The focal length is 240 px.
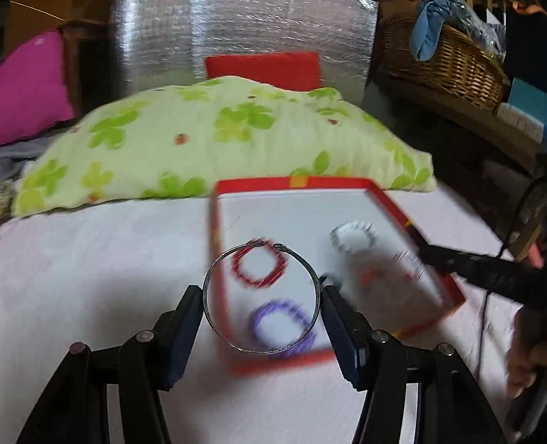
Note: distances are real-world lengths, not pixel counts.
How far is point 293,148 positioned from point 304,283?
21.8 centimetres

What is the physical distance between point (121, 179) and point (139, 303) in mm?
204

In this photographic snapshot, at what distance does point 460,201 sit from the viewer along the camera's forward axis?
49.0 centimetres

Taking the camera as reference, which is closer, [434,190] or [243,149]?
[243,149]

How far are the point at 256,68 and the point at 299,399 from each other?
875 millimetres

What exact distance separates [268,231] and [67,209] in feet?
1.155

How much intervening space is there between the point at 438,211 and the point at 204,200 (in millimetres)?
459

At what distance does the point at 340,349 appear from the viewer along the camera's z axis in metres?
0.083

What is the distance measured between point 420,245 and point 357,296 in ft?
0.453

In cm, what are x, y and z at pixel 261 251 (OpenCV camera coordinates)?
(-1.4, 3.3, 27.0)

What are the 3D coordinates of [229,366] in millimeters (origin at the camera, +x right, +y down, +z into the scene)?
(-35, 119, 170)

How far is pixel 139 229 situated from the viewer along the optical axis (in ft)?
0.941

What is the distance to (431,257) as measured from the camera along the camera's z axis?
0.588 feet

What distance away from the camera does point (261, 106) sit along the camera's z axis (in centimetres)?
40.1

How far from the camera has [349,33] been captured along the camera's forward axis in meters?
0.673

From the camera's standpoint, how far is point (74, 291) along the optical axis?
0.628 ft

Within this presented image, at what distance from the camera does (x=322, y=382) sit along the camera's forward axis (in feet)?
0.534

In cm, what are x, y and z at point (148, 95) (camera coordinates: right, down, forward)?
(-24.6, -25.7, 38.4)

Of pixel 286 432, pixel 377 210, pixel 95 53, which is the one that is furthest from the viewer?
pixel 95 53

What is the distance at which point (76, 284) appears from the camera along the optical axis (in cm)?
19.9

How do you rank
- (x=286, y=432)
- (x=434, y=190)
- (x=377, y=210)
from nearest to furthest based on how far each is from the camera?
(x=286, y=432) → (x=377, y=210) → (x=434, y=190)

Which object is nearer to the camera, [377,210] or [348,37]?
[377,210]

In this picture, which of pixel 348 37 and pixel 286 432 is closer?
pixel 286 432
